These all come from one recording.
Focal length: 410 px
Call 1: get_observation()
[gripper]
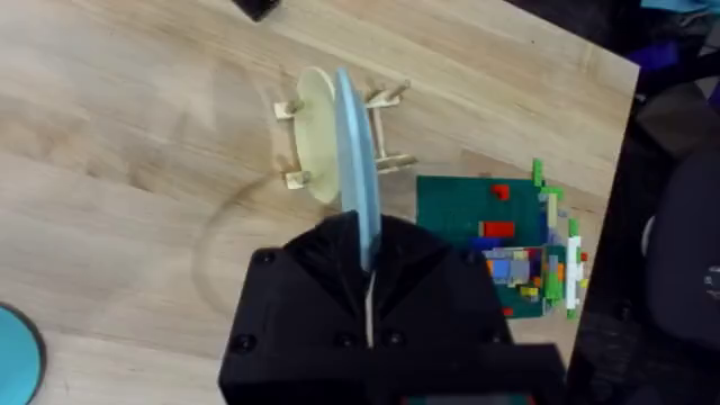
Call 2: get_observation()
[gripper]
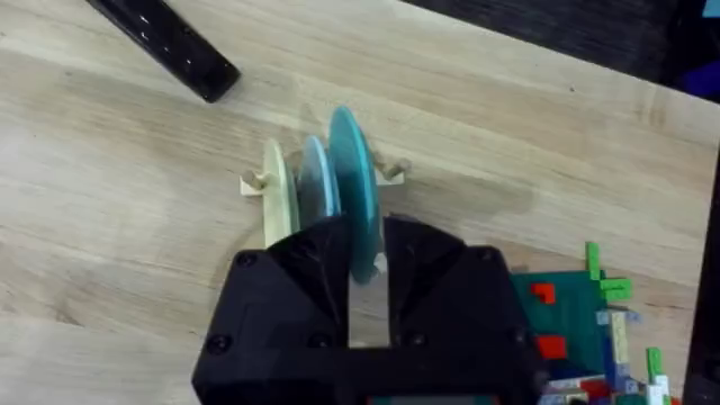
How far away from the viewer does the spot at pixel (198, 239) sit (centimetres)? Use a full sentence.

As far as I can tell, the spot at pixel (198, 239) is 32 cm from the camera.

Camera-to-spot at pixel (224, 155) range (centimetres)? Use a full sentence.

From where the picture was taken, the spot at pixel (224, 155) is about 32 cm away.

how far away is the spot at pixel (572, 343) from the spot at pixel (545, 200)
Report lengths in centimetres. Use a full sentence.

As the crow flies, the spot at pixel (545, 200) to the spot at pixel (572, 343) is 12 cm.

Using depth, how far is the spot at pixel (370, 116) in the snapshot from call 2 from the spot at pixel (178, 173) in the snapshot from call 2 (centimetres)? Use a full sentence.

The spot at pixel (178, 173) in the snapshot from call 2 lies at a distance from the spot at pixel (370, 116) in the snapshot from call 2 of about 16 cm.

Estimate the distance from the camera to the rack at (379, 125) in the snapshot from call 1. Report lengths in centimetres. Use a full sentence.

The distance between the lens and the rack at (379, 125) in the snapshot from call 1 is 43 cm.

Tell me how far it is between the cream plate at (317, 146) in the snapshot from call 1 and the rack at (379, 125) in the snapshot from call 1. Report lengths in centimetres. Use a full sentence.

The rack at (379, 125) in the snapshot from call 1 lies at a distance from the cream plate at (317, 146) in the snapshot from call 1 of about 9 cm.

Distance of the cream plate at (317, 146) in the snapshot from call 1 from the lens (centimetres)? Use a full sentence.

The distance from the camera to the cream plate at (317, 146) in the snapshot from call 1 is 36 cm.

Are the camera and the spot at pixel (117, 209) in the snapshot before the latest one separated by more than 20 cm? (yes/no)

Yes

